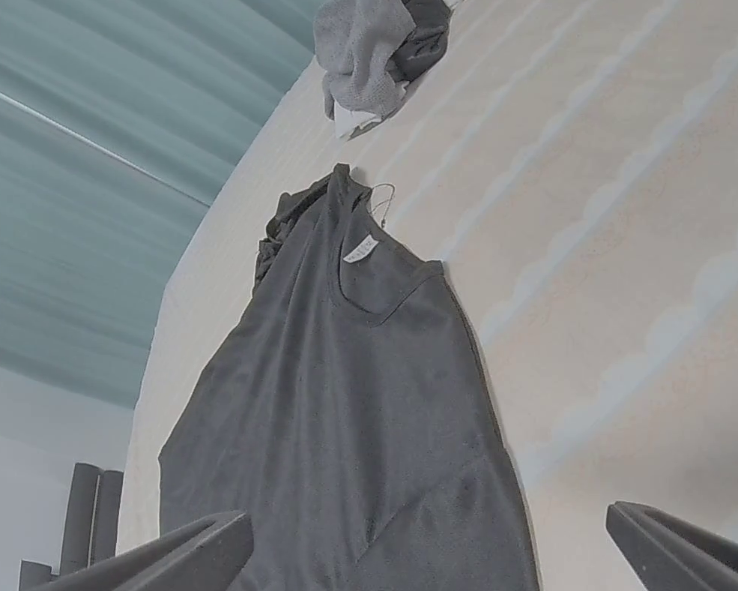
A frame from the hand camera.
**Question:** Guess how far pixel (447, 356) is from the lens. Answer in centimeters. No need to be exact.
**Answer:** 22 centimeters

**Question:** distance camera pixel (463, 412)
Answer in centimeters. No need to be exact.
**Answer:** 19 centimeters

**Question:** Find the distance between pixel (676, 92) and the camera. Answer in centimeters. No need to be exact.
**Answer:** 16 centimeters

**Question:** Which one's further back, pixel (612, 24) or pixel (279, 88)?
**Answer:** Pixel (279, 88)

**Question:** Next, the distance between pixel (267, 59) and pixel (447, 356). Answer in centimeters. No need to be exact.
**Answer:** 159 centimeters

